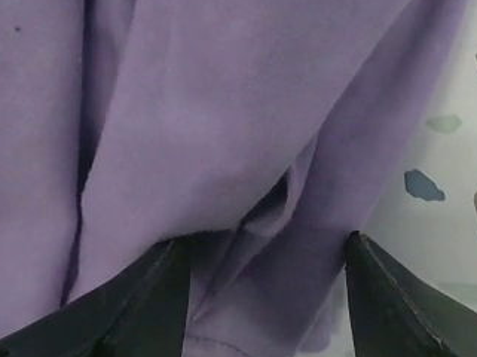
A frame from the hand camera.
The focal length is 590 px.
Operator: Find: distance between gripper tips and the lavender cloth at (83, 37). I need it in centimeters.
Robot: That's about 6.9 centimetres.
